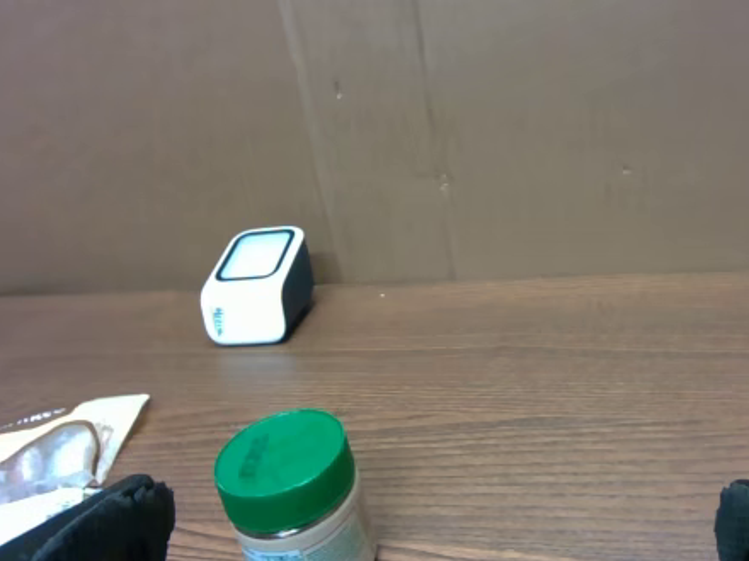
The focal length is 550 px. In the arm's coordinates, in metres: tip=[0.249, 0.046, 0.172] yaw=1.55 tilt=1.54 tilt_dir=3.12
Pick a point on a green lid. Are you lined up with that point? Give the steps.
Green lid: pixel (283, 466)
Spot straight below the gripper: below the picture
Gap right in the picture: about -0.096 m
Gap up in the picture: about 0.132 m
Picture right, in the arm's axes = (cos(yaw), sin(yaw)) = (cos(1.55), sin(1.55)) = (0.021, 1.000)
Picture up, in the arm's axes = (-sin(yaw), cos(yaw)) = (-1.000, 0.021)
Move = gap right * picture right + gap up * picture up = -0.096 * (0.021, 1.000) + 0.132 * (-1.000, 0.021) = (-0.134, -0.093) m
Goal = tip + move = (0.249, 0.046) + (-0.134, -0.093) = (0.115, -0.047) m
Distance to move = sqrt((-0.134)^2 + (-0.093)^2) = 0.163 m
Lined up (within 0.02 m)? 0.163 >= 0.02, so no
